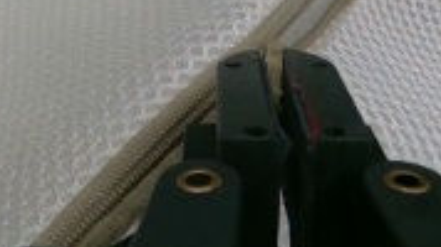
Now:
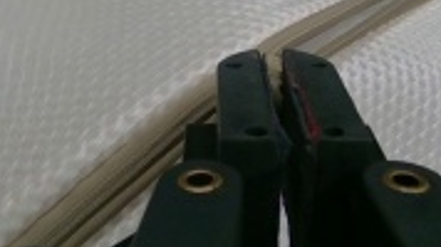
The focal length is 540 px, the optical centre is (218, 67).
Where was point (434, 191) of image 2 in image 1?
on the gripper
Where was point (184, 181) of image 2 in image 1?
on the gripper
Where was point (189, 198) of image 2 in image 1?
on the gripper
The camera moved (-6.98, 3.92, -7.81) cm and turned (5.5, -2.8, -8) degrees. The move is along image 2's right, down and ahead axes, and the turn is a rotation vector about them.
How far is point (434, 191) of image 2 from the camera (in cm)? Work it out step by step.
In image 1: it moves with the camera, so can't triangulate
Estimated depth ≈ 7.2 cm
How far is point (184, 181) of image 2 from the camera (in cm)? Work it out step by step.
In image 1: it moves with the camera, so can't triangulate
Estimated depth ≈ 7.4 cm
